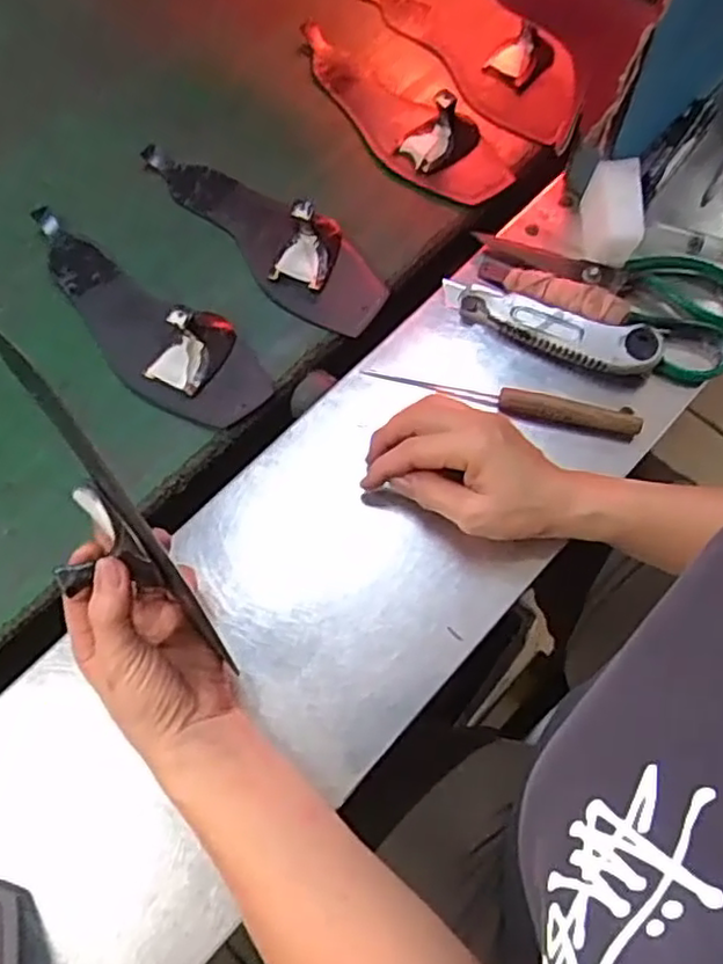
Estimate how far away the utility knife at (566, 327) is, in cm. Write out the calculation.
Opposite edges: (448, 305), (662, 359)
Physical size across the line of sight ≈ 16.1 cm
Size in pixels = √((662 − 448)² + (359 − 305)²) = 221 px
Focal length ≈ 760 px
Distance from the camera = focal length × physical size ÷ size in pixels = 760 × 16.1 ÷ 221 = 55.4 cm
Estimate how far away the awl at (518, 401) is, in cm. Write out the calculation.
Opposite edges: (361, 374), (643, 424)
Physical size across the line of sight ≈ 20.2 cm
Size in pixels = √((643 − 361)² + (424 − 374)²) = 286 px
Distance from the camera = focal length × physical size ÷ size in pixels = 760 × 20.2 ÷ 286 = 53.7 cm
